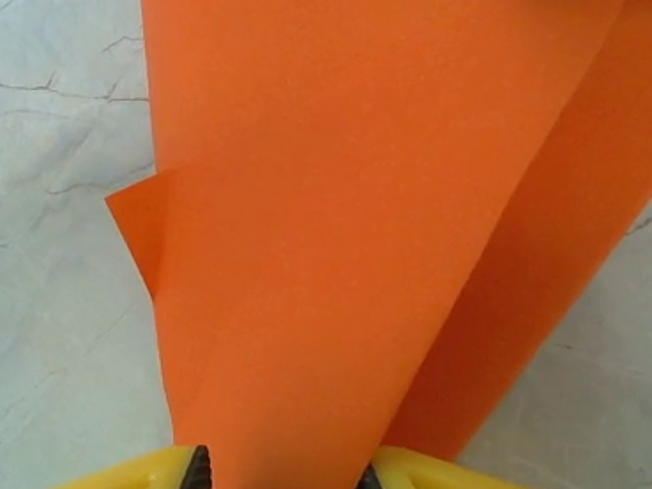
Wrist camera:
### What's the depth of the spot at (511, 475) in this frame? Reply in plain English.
The spot at (511, 475) is at a depth of 11 cm.

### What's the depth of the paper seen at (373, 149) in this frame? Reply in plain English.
The paper seen at (373, 149) is at a depth of 9 cm.

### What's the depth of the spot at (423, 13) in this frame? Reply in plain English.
The spot at (423, 13) is at a depth of 9 cm.

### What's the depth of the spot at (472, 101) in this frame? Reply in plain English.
The spot at (472, 101) is at a depth of 8 cm.

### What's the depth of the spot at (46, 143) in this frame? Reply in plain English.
The spot at (46, 143) is at a depth of 13 cm.

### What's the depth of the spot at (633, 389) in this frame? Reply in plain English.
The spot at (633, 389) is at a depth of 10 cm.

